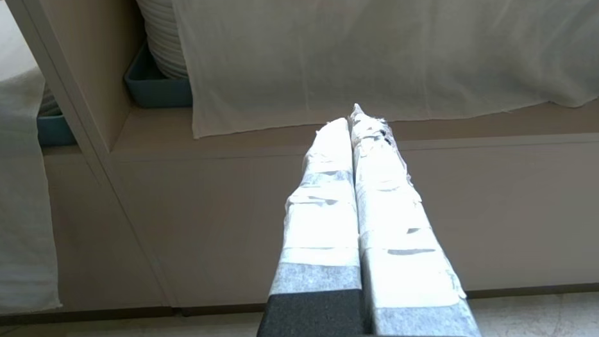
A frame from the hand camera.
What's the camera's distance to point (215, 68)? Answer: about 0.495 m
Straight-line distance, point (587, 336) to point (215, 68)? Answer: about 0.745 m
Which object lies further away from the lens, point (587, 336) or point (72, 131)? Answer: point (587, 336)
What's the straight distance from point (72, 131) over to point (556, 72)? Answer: about 0.584 m
